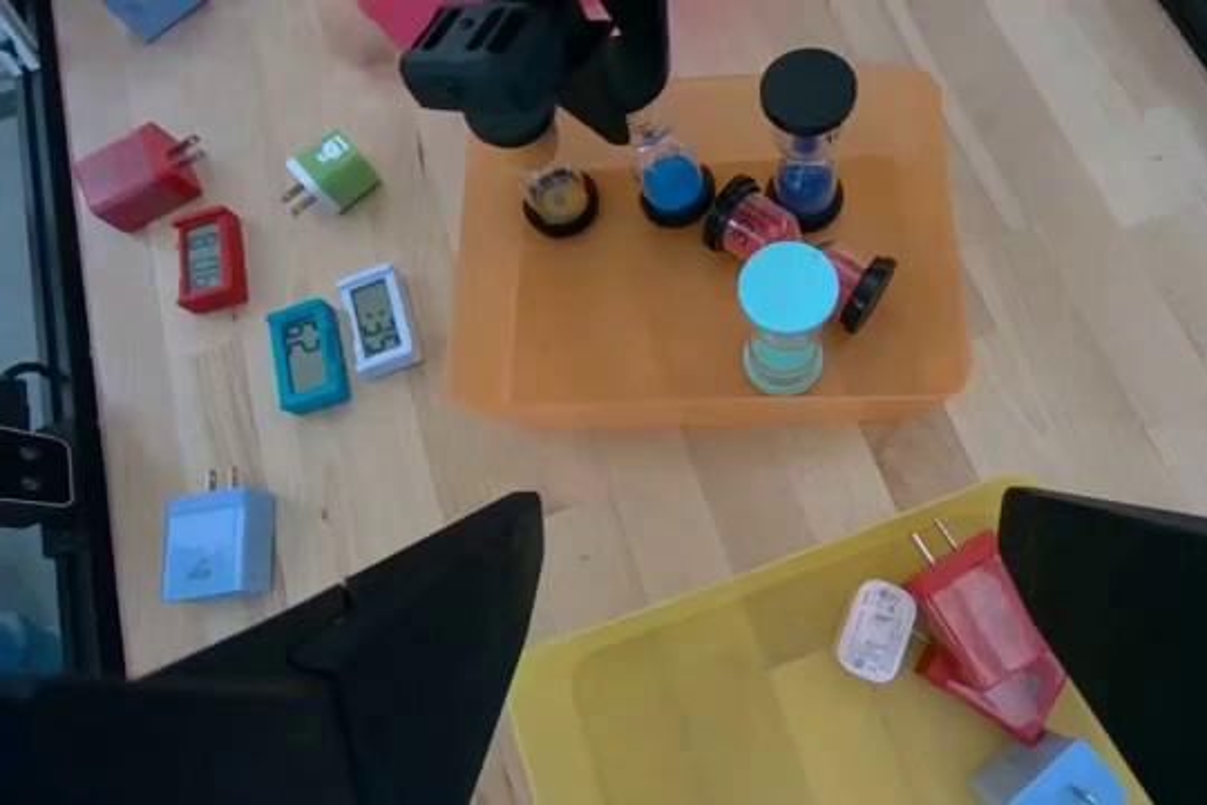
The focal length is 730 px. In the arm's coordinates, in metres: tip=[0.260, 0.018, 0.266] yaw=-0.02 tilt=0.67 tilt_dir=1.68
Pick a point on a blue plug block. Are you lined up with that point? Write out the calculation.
Blue plug block: pixel (215, 522)
Where the gripper would land if lowered vertically: (785, 594)
Offset right in the picture ~ -0.301 m
Offset up in the picture ~ 0.035 m
Picture right, in the arm's axes = (cos(yaw), sin(yaw)) = (cos(-0.02), sin(-0.02)) = (1.000, -0.020)
Picture up, in the arm's axes = (-sin(yaw), cos(yaw)) = (0.020, 1.000)
Move = offset right * picture right + offset up * picture up = -0.301 * (1.000, -0.020) + 0.035 * (0.020, 1.000) = (-0.300, 0.041) m
Goal = tip + move = (0.260, 0.018) + (-0.300, 0.041) = (-0.040, 0.059) m
Distance to move = sqrt((-0.300)**2 + 0.041**2) = 0.303 m
Lined up (within 0.02 m)? 0.303 >= 0.02, so no
